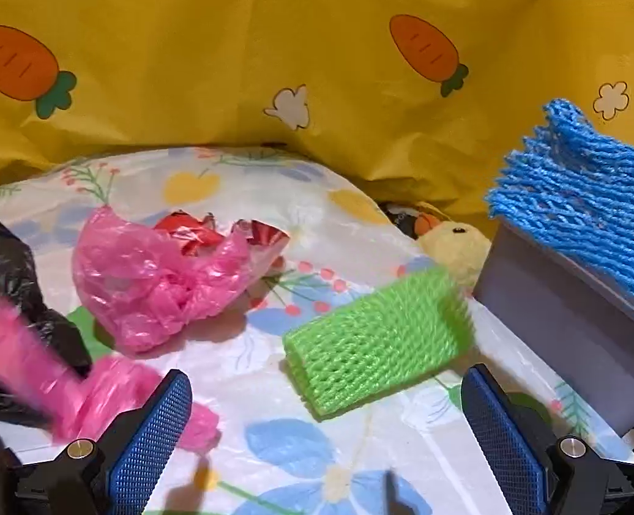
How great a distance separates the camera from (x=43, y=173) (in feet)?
1.171

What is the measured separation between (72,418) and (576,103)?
0.673 metres

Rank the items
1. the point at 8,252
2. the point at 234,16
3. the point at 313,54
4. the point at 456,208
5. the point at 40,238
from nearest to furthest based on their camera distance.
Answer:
the point at 8,252
the point at 40,238
the point at 234,16
the point at 313,54
the point at 456,208

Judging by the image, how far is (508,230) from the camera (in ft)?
0.929

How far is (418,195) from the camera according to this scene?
2.032 feet

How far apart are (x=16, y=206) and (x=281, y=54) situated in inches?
12.80

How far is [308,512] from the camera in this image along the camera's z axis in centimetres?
14.8

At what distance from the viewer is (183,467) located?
15.5 centimetres

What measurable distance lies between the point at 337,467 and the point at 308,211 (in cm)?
24.6

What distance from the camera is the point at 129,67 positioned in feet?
1.103

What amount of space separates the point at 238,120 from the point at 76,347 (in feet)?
1.035

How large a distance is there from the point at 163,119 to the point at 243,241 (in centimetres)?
26.0

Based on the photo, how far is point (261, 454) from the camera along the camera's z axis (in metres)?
0.171

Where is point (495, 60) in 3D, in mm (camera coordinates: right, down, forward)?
(294, -334, 508)

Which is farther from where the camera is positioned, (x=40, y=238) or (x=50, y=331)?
(x=40, y=238)

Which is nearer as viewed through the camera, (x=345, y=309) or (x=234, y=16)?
(x=345, y=309)

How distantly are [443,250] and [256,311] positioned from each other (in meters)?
0.295

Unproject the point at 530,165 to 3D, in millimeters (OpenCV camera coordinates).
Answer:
(110, -49, 166)

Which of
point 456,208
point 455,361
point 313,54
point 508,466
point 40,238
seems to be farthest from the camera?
point 456,208

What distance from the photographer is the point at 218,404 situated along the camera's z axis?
0.191 metres

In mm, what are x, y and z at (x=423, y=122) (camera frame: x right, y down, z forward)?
(172, -221, 562)

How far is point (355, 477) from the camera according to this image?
0.167m

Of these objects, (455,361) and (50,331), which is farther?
(455,361)
